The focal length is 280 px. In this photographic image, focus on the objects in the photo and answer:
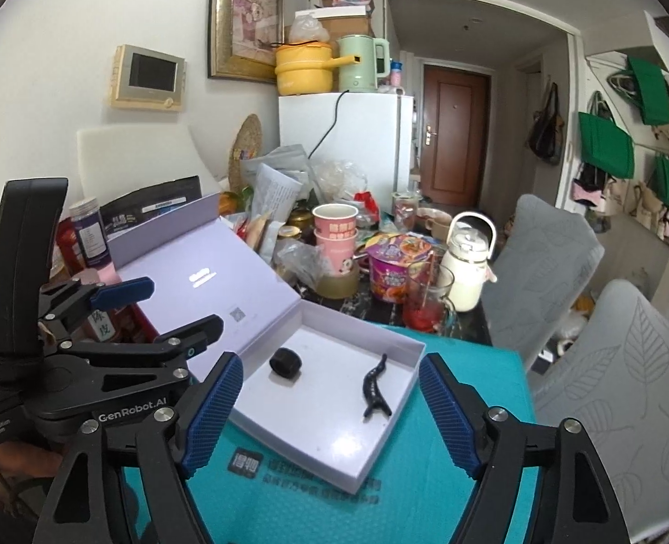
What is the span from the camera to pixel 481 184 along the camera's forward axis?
3338mm

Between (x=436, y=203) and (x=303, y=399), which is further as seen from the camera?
(x=436, y=203)

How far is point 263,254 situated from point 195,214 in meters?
0.150

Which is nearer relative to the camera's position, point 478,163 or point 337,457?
point 337,457

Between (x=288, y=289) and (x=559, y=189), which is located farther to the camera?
(x=559, y=189)

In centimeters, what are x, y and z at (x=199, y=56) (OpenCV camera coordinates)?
(-38.5, -62.2, 57.3)

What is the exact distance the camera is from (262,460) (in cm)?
28.4

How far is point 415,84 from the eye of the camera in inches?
117.34

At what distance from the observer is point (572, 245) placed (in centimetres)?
52.7

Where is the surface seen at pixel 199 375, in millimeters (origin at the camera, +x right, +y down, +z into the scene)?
(-173, 133, 318)

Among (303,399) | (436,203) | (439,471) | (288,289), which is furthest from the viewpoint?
(436,203)

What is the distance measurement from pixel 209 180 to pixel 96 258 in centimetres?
36.9

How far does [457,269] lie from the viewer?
499 mm

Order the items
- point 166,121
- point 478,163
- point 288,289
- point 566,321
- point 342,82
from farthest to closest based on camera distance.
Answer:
point 478,163 → point 566,321 → point 342,82 → point 166,121 → point 288,289

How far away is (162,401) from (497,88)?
4026 millimetres

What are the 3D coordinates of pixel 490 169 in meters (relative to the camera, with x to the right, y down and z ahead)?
(2.027, -1.341, 3.125)

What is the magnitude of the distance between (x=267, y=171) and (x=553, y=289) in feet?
2.456

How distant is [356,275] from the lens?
60.0 cm

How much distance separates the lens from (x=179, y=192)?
1.436 feet

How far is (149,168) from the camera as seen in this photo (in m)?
0.522

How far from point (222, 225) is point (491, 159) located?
366.9 centimetres

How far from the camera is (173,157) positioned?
58.3 cm

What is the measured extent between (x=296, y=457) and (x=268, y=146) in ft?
3.591
